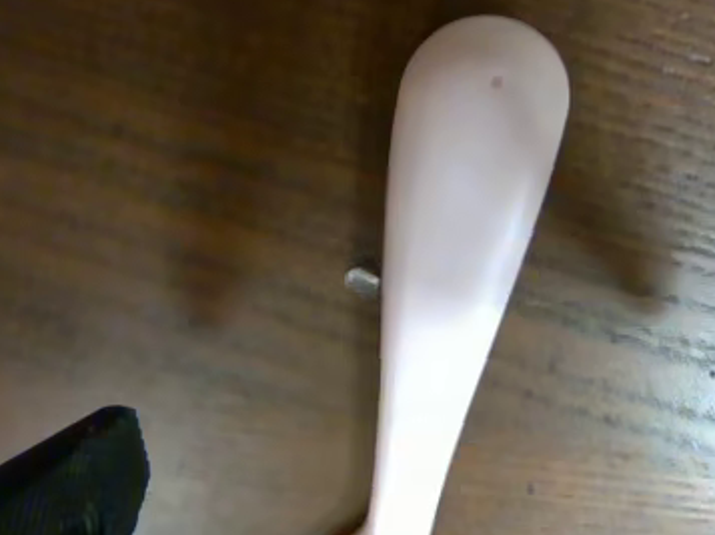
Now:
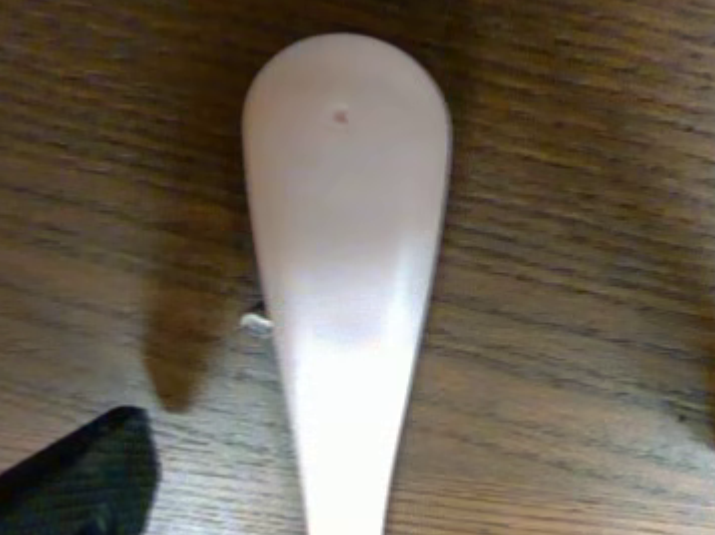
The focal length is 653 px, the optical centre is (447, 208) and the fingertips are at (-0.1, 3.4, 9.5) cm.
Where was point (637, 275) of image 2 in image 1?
[689, 238]
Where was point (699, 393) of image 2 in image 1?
out of view
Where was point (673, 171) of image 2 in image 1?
out of view
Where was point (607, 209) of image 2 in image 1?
[675, 179]
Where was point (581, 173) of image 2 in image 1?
[660, 147]
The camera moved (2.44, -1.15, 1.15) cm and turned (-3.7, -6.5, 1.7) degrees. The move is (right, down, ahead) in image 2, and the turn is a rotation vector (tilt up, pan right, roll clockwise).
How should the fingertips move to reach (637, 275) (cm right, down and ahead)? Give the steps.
Same point in image 1: (689, 238)
Lens distortion: small
With the camera's turn undone = (689, 238) rotated by (3.7, 6.5, -1.7) degrees = (777, 188)
Parallax in x = 777 - 637 = 140 px
Pixels from centre = 777 - 447 = 330 px
Depth = (focal length × move right - pixels from centre × move ahead) / parallax = (653 × 2.44 - 330 × 1.15) / 140 = (1593.32 - 379.5) / 140 = 1213.82 / 140 = 8.7 cm
Right of the camera = (x - centre x) × depth / focal length = (637 - 447) × 8.7 / 653 = 2.5 cm
Down from the camera = (y - centre y) × depth / focal length = (275 - 208) × 8.7 / 653 = 0.9 cm
Offset = (right, down, depth) - fingertips = (2.5, 0.9, 8.7) - (-0.1, 3.4, 9.5) = (2.6, -2.5, -0.8) cm
Is that point where the fingertips would close? no
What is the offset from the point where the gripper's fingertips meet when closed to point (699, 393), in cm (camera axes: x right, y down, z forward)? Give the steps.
Same point in image 1: out of view, so can't triangulate
Estimated depth ≈ 9.4 cm
Right of the camera = (x - centre x) × depth / focal length = (699 - 447) × 9.4 / 653 = 3.6 cm
Down from the camera = (y - centre y) × depth / focal length = (393 - 208) × 9.4 / 653 = 2.7 cm
Offset = (right, down, depth) - fingertips = (3.6, 2.7, 9.4) - (-0.1, 3.4, 9.5) = (3.7, -0.7, -0.1) cm
Is that point where the fingertips would close? maybe
